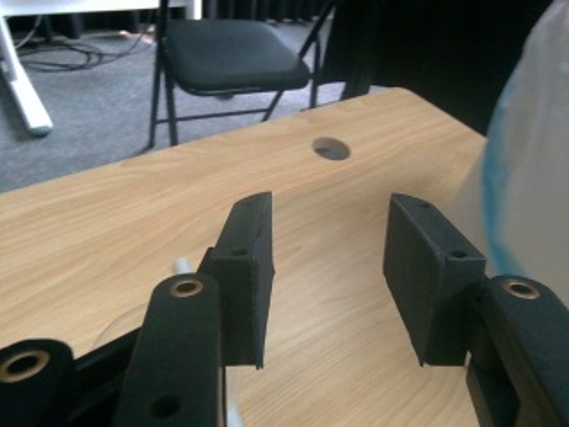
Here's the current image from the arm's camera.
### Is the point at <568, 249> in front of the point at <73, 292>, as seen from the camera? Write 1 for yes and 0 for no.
1

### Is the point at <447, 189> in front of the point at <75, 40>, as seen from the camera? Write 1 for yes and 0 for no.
1

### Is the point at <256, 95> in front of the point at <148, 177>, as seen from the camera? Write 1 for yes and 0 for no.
0

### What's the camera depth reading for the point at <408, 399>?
approx. 278 mm

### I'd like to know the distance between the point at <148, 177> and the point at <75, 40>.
approx. 1824 mm

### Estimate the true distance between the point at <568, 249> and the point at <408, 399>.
approx. 156 mm

